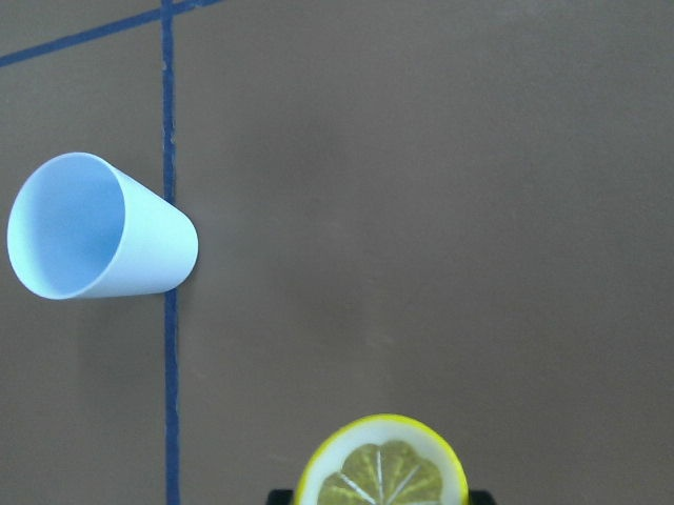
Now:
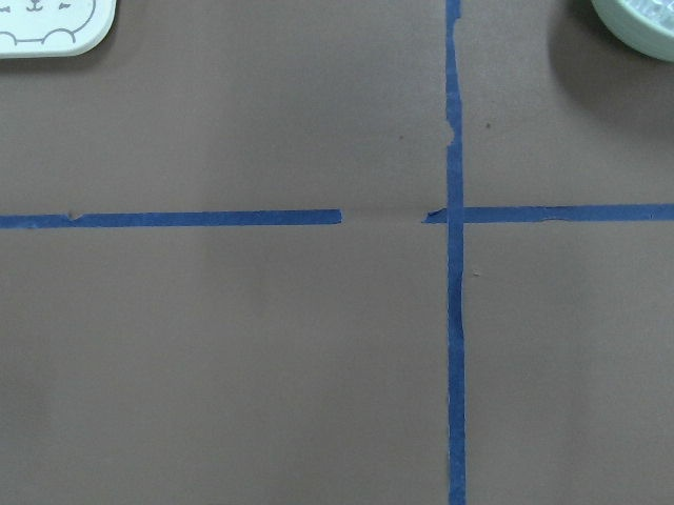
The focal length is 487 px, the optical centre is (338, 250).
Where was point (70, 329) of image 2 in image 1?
[349, 60]
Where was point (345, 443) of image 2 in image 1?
out of view
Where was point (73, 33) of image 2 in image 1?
out of view
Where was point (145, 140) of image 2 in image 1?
out of view
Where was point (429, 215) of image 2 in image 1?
out of view
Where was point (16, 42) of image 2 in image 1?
out of view
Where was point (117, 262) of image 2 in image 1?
out of view
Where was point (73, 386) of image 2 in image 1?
[363, 113]
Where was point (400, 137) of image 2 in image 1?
out of view
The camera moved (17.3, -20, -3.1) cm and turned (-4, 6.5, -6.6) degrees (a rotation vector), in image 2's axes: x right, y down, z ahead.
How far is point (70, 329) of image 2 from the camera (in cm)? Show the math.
In image 1: (349, 60)
Lens distortion: small
Without the rotation = (349, 60) rotated by (4, -6.5, 6.6) degrees = (318, 19)
Parallax in y = 19 - 329 = -310 px
Pixels from centre = 19 - 250 = -231 px
Depth = (focal length * move down - pixels from centre * move ahead) / parallax = (487 * (-20) - (-231) * (-3.1)) / (-310) = (-9740 - 716.1) / (-310) = -10456.1 / (-310) = 33.7 cm
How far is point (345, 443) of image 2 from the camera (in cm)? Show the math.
In image 1: out of view, so can't triangulate
Estimated depth ≈ 30.2 cm
